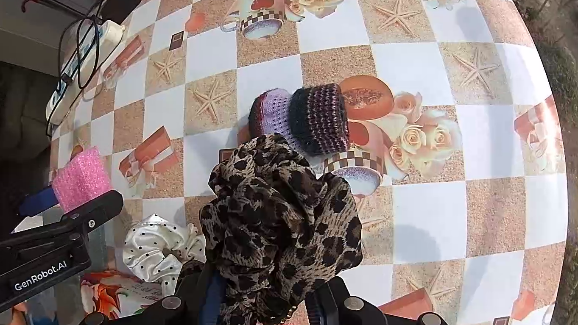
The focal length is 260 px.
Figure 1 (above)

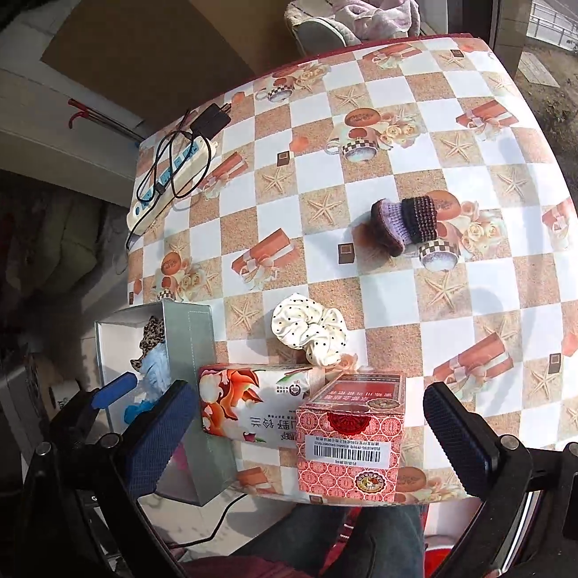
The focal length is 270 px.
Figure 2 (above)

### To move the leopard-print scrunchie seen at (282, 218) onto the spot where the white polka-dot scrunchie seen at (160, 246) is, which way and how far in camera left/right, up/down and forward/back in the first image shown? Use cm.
left by 9.5 cm, down by 4.1 cm, forward by 12.5 cm

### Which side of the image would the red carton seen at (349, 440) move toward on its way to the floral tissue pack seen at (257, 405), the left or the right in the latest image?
left

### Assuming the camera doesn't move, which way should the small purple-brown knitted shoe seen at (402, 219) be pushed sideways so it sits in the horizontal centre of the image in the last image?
left

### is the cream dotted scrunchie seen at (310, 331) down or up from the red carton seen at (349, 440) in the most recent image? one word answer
up

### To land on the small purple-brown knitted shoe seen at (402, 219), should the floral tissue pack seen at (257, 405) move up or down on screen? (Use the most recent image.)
up

